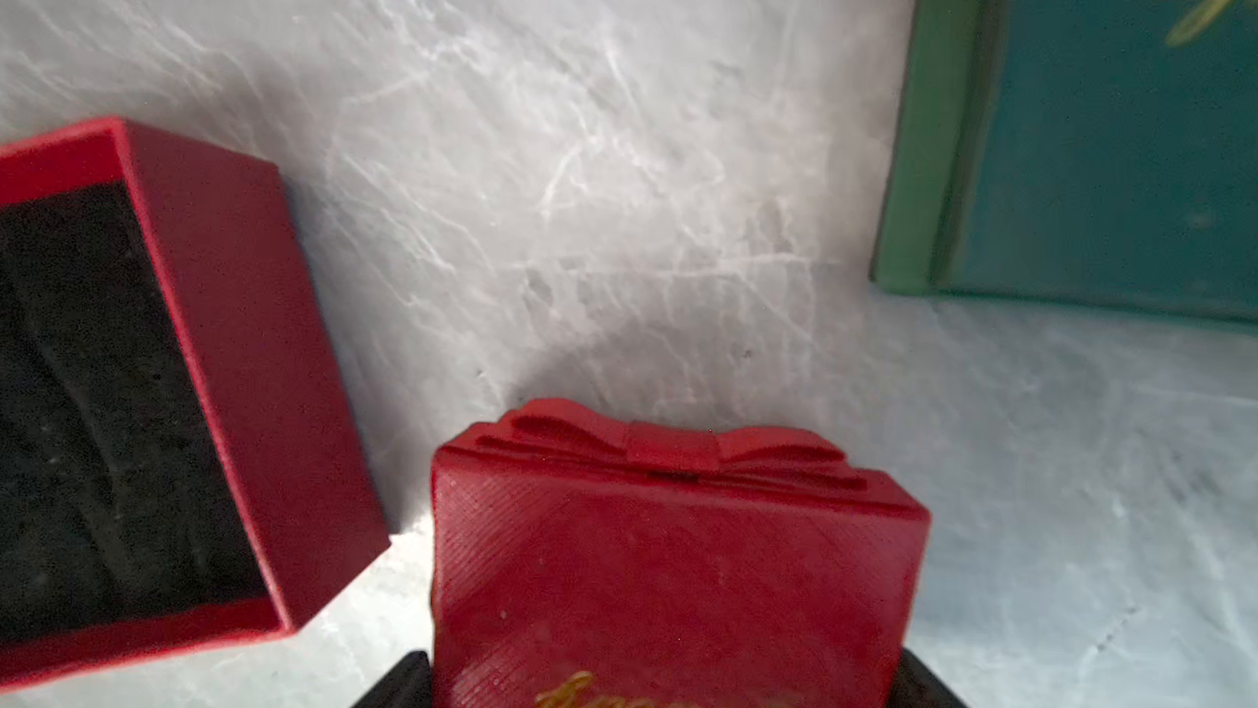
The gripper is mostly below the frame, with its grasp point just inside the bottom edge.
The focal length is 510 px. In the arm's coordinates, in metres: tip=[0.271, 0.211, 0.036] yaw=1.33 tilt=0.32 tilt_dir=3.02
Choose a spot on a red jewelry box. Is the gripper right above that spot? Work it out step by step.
Red jewelry box: pixel (675, 589)
Going straight down, the gripper lands at: (660, 677)
Offset right in the image ≈ 0.002 m
Offset up in the image ≈ 0.020 m
Image right, in the arm's axes = (cos(yaw), sin(yaw)) = (cos(1.33), sin(1.33)) = (0.238, 0.971)
Image up, in the arm's axes = (-sin(yaw), cos(yaw)) = (-0.971, 0.238)
Move = offset right * image right + offset up * image up = 0.002 * (0.238, 0.971) + 0.020 * (-0.971, 0.238) = (-0.019, 0.007) m
New position = tip + move = (0.271, 0.211) + (-0.019, 0.007) = (0.252, 0.218) m
Length of the move = sqrt((-0.019)^2 + 0.007^2) = 0.02025 m
Lined up (within 0.02 m)? 0.02025 >= 0.02, so no
